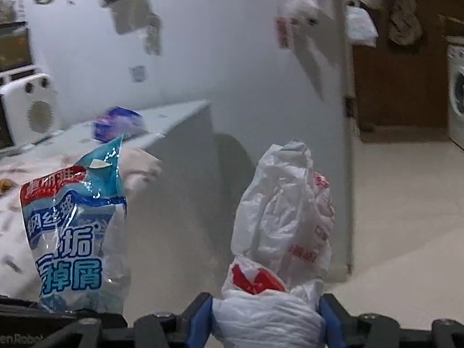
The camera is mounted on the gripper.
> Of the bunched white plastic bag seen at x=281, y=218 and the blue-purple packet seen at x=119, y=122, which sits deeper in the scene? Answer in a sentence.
Between the bunched white plastic bag seen at x=281, y=218 and the blue-purple packet seen at x=119, y=122, the more distant from the lens is the blue-purple packet.
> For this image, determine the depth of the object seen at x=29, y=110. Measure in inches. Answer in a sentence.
In this image, the depth of the object seen at x=29, y=110 is roughly 34.5 inches.
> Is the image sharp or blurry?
Somewhat blurry and grainy
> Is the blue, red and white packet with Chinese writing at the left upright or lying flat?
It is upright.
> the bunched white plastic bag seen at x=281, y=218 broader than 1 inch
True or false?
True.
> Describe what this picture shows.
A robot gripper holds a bunched white plastic bag with red markings in a room, with a blue, red and white packet standing up on the left and a doorway to another room on the right.
